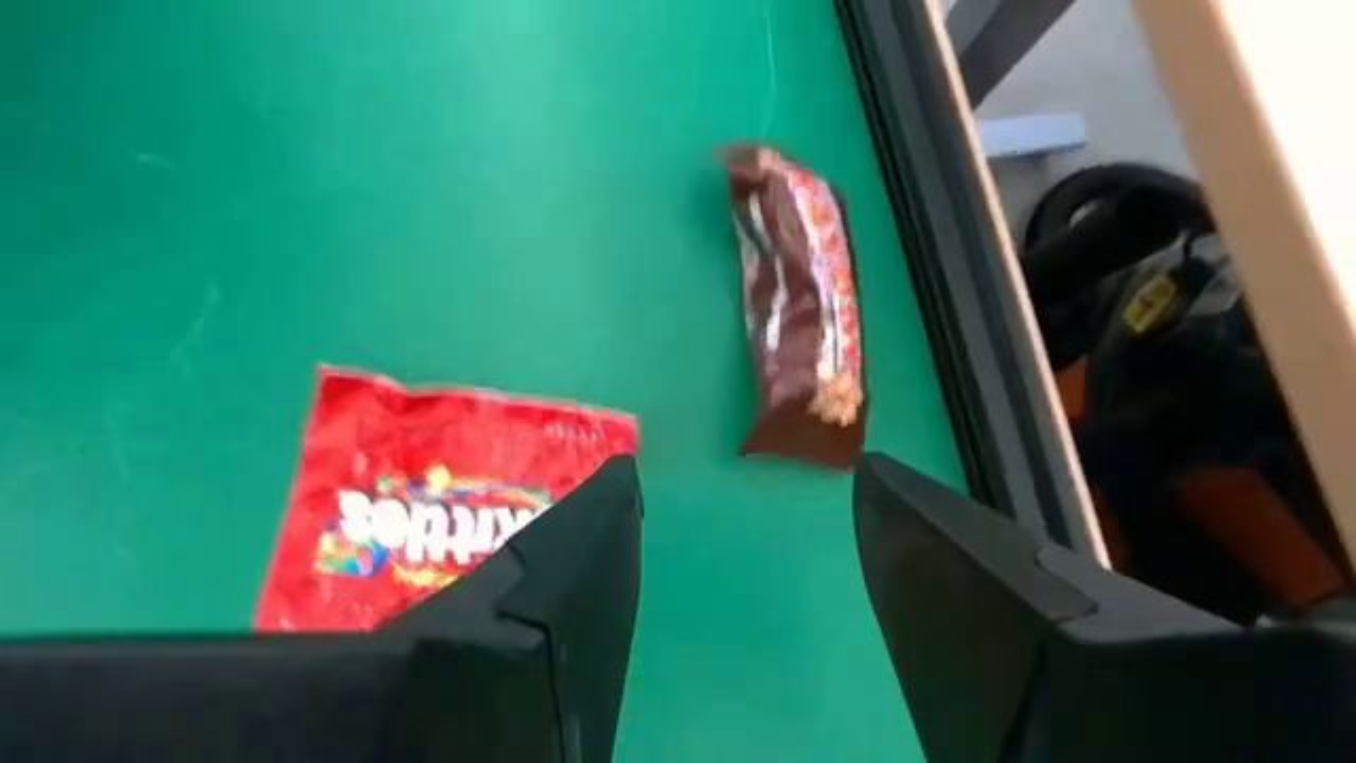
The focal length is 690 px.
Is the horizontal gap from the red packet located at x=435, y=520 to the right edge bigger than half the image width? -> yes
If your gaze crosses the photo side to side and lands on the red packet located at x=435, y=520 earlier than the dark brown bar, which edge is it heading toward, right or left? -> right
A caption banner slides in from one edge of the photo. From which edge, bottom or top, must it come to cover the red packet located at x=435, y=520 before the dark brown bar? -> bottom
